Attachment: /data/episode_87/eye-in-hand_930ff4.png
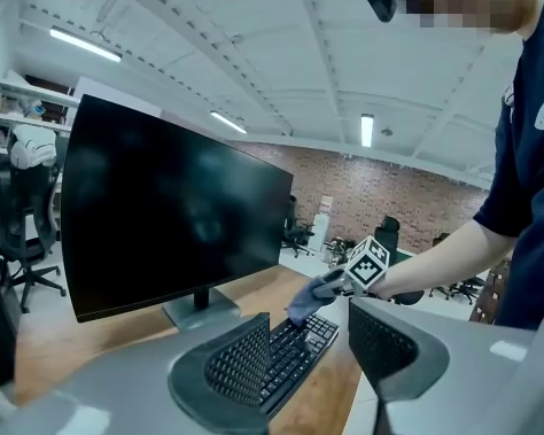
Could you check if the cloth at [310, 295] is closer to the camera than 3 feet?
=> Yes.
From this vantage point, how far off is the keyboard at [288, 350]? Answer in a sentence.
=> The keyboard at [288, 350] sits about 1.2 feet away.
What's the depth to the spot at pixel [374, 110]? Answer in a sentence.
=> The camera is 7.7 feet from the spot at pixel [374, 110].
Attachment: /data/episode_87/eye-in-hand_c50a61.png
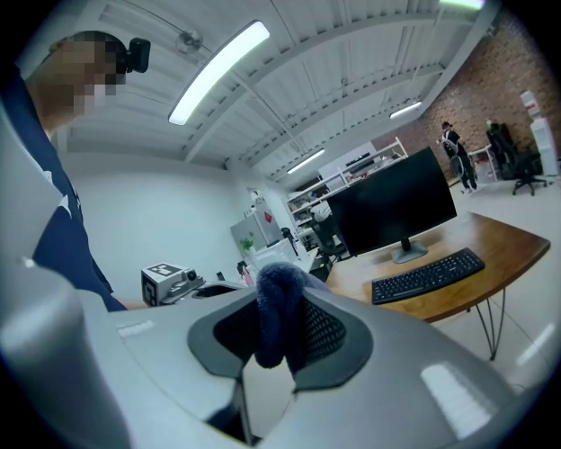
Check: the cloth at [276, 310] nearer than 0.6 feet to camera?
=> Yes.
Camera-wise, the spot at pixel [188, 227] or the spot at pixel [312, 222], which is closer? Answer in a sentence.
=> The spot at pixel [188, 227] is closer to the camera.
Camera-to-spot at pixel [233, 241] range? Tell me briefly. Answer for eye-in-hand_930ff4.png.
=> Around 1.6 feet.
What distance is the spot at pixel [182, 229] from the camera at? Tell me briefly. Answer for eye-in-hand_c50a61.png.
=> Around 4.9 feet.
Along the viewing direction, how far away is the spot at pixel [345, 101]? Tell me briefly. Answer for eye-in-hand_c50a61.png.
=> Close to 6.3 feet.
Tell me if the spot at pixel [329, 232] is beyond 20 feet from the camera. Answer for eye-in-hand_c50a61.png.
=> No.
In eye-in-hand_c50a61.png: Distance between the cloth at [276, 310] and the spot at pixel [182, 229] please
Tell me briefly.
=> Close to 6.1 feet.
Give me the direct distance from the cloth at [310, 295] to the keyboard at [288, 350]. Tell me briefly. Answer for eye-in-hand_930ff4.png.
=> Approximately 0.5 feet.
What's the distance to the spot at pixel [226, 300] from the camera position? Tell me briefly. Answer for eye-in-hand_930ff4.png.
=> Close to 1.8 feet.
